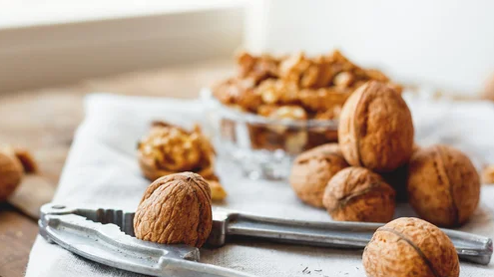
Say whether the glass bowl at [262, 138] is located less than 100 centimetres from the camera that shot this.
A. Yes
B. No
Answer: A
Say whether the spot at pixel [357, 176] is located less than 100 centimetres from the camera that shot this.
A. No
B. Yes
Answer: B
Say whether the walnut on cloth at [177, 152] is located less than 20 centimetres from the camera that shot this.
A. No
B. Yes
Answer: A
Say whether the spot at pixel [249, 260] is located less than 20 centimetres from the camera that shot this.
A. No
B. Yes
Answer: A
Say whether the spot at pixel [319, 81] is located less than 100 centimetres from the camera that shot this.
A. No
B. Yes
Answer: B
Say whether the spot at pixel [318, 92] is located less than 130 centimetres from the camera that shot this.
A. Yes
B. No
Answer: A
